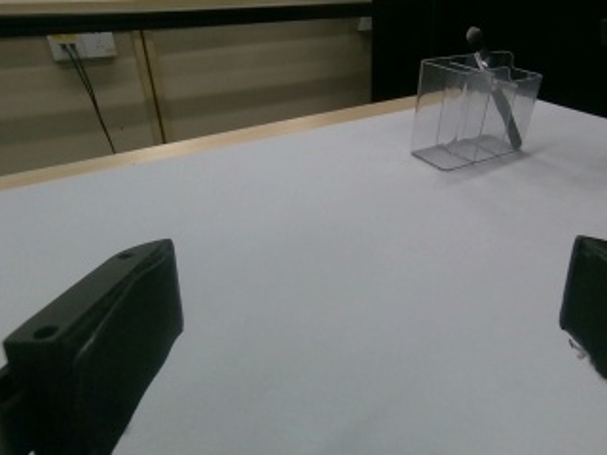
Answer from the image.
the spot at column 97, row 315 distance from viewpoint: 0.067 m
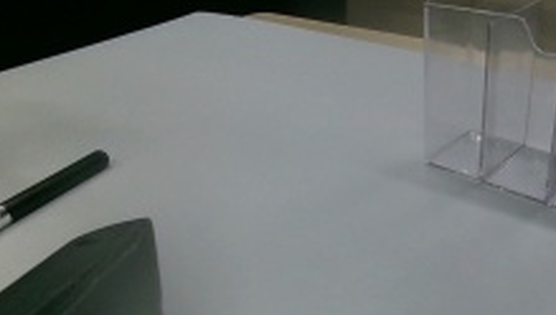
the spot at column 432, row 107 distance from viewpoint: 0.318 m
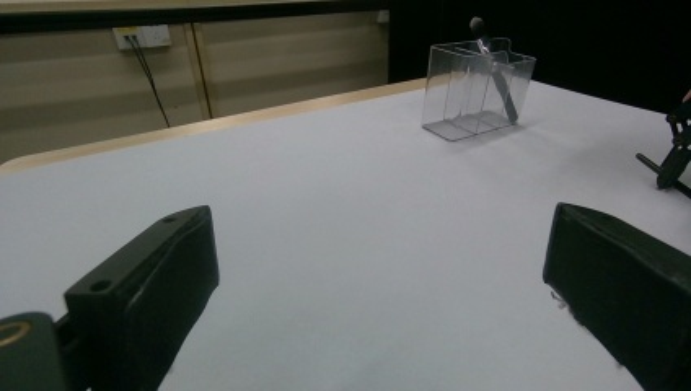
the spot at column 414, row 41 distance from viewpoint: 1.410 m
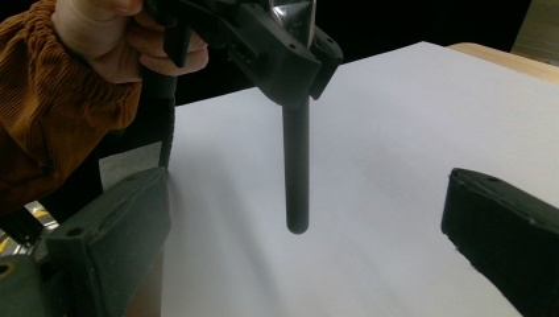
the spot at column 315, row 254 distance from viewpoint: 0.233 m
